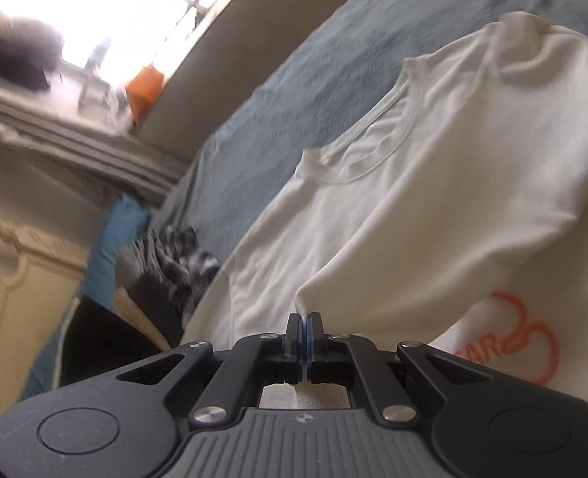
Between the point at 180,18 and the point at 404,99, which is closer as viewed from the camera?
the point at 404,99

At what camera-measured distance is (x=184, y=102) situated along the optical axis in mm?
1287

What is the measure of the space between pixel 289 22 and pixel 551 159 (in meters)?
1.182

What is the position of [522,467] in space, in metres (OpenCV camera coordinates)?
(0.040, 0.040, 0.036)

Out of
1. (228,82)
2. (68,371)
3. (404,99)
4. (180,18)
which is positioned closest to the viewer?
(404,99)

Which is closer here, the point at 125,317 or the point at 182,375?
the point at 182,375

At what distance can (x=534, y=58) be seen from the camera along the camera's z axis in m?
0.198

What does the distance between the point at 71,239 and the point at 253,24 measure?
118.5cm

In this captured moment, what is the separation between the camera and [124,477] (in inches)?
1.48

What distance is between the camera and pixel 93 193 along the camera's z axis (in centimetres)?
129.1

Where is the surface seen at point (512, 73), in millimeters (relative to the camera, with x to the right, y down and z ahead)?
(193, -151, 215)

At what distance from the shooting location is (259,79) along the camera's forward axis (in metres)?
1.226

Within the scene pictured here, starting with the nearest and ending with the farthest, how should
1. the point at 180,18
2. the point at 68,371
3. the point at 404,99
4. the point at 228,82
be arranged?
1. the point at 404,99
2. the point at 68,371
3. the point at 228,82
4. the point at 180,18

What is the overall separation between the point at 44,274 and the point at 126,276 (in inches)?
34.24

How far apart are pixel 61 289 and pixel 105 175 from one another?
20.46 inches

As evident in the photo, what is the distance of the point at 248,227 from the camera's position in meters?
0.485

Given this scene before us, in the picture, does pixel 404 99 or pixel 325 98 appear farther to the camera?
pixel 325 98

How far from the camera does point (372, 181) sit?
318 millimetres

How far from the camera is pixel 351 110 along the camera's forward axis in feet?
1.300

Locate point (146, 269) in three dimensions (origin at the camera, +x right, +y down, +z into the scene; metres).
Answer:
(-0.270, 0.054, 0.552)

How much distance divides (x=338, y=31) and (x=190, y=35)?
4.023 feet

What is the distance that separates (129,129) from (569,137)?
1650 millimetres

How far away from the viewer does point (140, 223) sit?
963 millimetres
